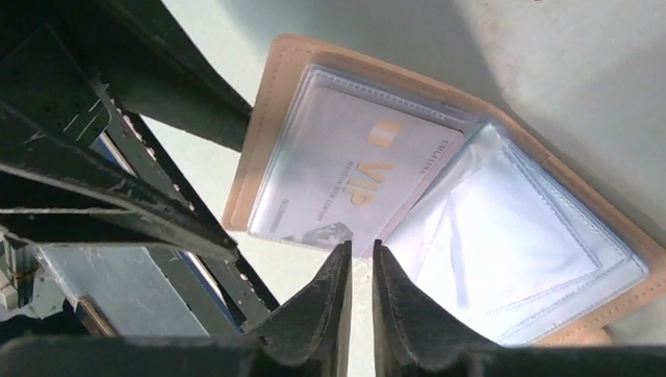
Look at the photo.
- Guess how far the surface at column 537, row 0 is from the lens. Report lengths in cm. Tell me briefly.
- It's roughly 13 cm from the lens.
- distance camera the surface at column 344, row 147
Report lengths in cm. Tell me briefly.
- 16 cm from the camera.
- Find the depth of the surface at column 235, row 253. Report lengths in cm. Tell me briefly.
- Somewhere near 16 cm.
